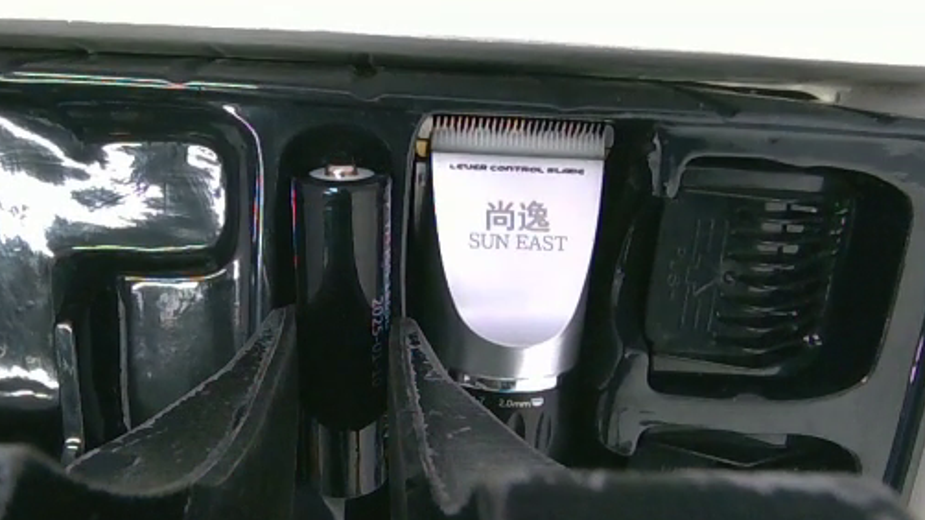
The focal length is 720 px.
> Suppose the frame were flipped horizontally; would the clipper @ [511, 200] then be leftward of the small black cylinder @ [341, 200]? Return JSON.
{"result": "yes"}
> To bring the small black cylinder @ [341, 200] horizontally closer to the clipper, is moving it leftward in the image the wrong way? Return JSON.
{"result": "yes"}
